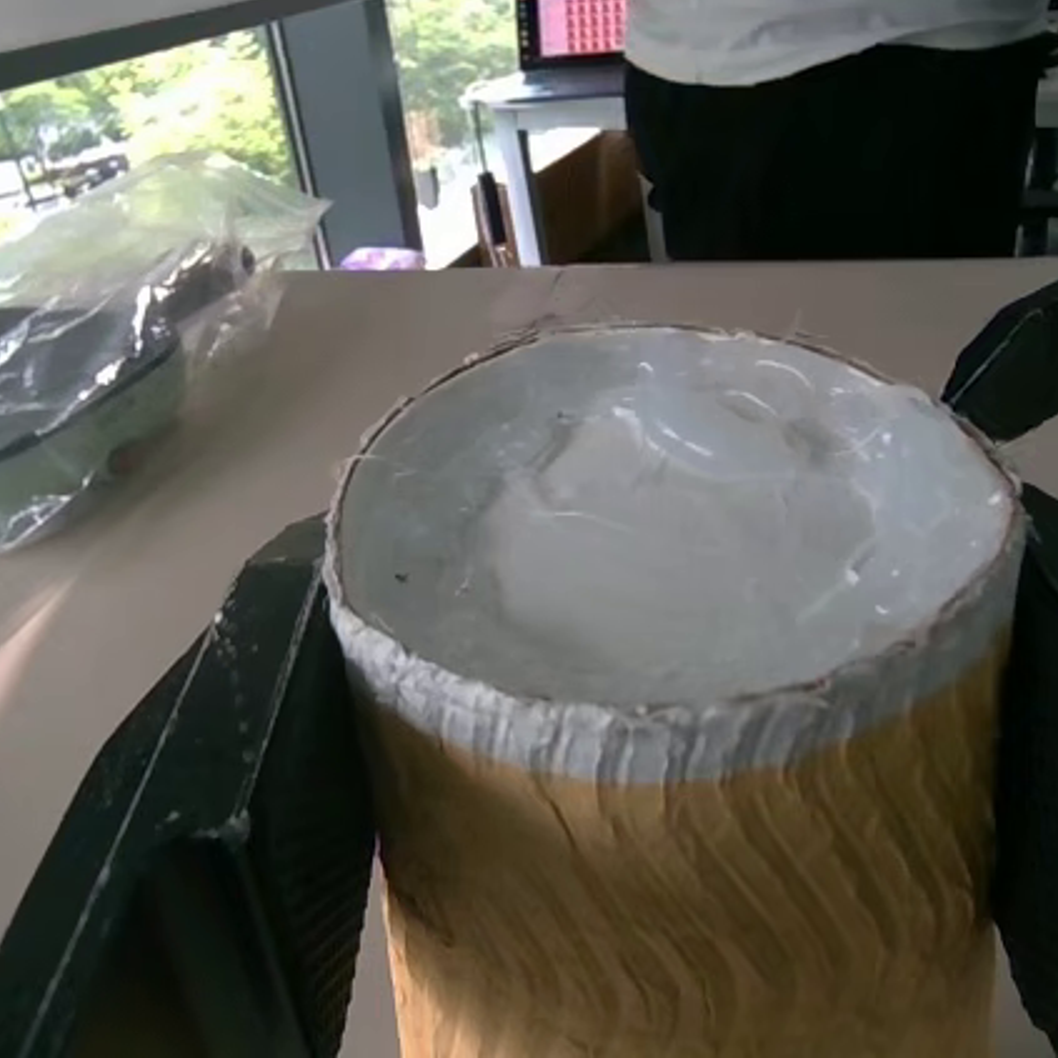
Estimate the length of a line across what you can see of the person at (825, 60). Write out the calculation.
Real size ~ 33.5 cm
Edge pixels: (626, 60), (1044, 60)
Apparent size = 1044 - 626 = 418 px
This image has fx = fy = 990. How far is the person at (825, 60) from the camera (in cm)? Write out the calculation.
Depth = focal length * real size / apparent size = 990 * 33.5 / 418 = 79.3 cm
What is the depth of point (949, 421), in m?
0.08
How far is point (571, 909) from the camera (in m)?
0.07
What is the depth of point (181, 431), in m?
0.51
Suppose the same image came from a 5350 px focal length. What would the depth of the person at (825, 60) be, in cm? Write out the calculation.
Depth = focal length * real size / apparent size = 5350 * 33.5 / 418 = 428.8 cm
